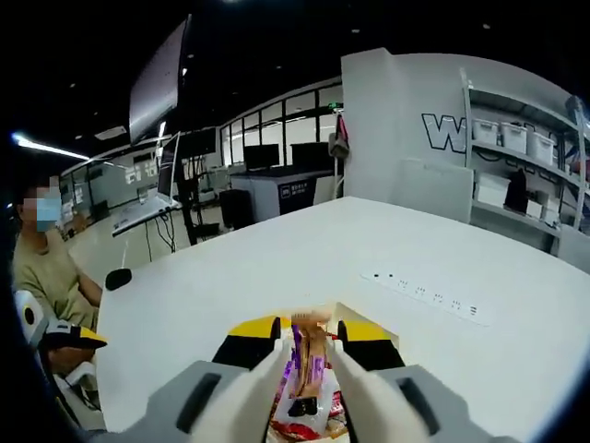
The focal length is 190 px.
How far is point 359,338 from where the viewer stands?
0.081 m

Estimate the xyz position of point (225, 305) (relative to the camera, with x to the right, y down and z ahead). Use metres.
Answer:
(-0.152, 0.137, 0.324)

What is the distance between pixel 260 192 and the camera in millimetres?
2324

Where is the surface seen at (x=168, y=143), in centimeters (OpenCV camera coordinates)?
(-57.2, -36.5, 59.2)

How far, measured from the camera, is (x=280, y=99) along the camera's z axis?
3595 mm

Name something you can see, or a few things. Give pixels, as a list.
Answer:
- purple-and-gold foil-wrapped snack bar (309, 365)

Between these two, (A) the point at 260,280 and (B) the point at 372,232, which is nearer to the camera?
(A) the point at 260,280

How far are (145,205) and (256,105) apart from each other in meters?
4.582

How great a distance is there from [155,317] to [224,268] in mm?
212

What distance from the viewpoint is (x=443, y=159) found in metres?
1.806

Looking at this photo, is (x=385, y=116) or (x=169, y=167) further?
(x=385, y=116)

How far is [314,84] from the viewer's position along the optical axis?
2.923m

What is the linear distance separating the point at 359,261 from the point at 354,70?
278.9 centimetres

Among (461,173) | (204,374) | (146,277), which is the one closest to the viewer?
(204,374)

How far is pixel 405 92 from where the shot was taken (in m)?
1.764

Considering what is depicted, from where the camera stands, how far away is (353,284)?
377 mm

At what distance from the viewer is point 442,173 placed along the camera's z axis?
0.816 m

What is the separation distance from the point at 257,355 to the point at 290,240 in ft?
1.686
